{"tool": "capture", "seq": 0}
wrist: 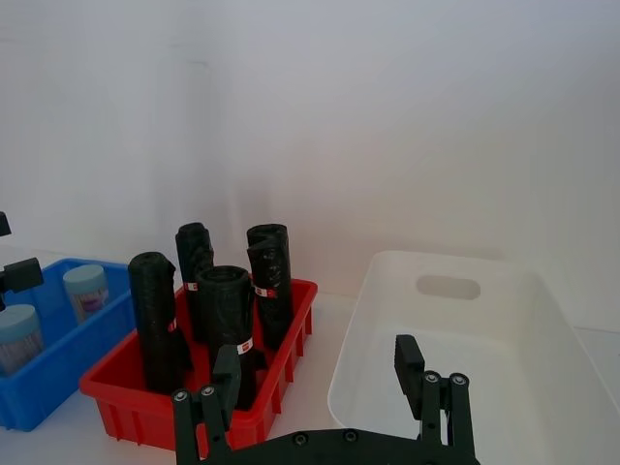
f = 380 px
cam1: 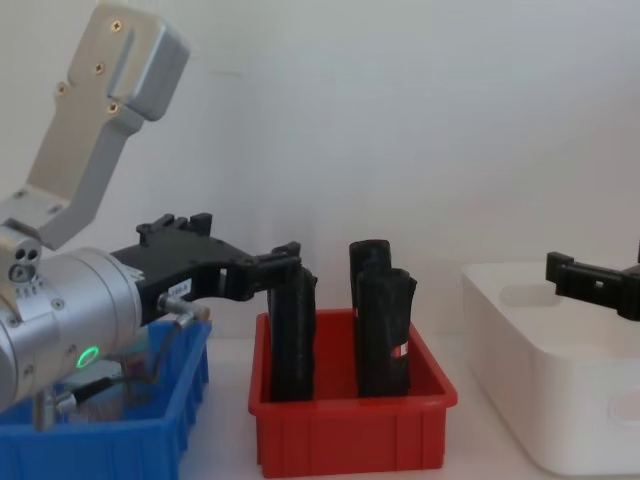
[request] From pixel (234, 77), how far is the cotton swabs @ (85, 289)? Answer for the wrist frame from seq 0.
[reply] Straight line: 35.3 centimeters.
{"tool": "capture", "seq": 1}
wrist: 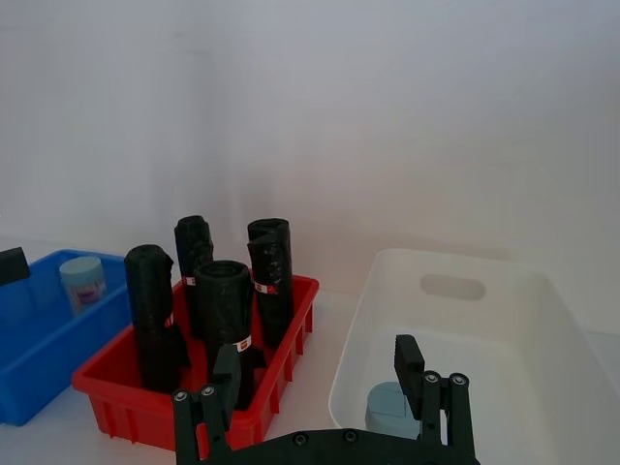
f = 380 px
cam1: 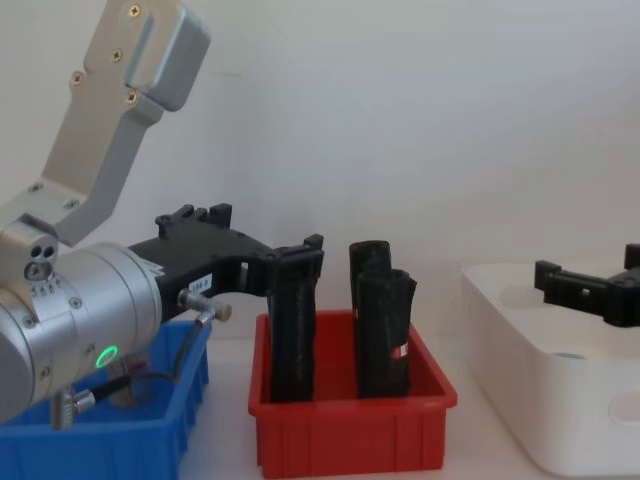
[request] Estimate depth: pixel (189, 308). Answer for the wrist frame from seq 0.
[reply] 48.8 centimeters, roughly.
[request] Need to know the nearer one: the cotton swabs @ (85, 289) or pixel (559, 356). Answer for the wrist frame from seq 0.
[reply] Looks like pixel (559, 356).
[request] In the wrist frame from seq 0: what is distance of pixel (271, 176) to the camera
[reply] It's 57.6 centimeters away.
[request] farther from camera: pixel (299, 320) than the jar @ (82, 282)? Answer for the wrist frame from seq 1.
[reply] No.
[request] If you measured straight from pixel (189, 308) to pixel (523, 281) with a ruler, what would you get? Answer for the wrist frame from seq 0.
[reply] About 40.8 centimeters.
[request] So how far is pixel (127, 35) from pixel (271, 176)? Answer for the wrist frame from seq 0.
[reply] I get 29.6 centimeters.
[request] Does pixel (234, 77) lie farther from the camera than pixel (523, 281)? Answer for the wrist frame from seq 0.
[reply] Yes.
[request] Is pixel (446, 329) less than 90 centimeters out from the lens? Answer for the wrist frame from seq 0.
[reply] Yes.
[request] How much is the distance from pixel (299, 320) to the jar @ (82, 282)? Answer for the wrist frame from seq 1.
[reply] 29.3 centimeters
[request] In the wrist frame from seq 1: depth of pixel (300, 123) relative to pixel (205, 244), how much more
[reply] That's about 8.2 centimeters.
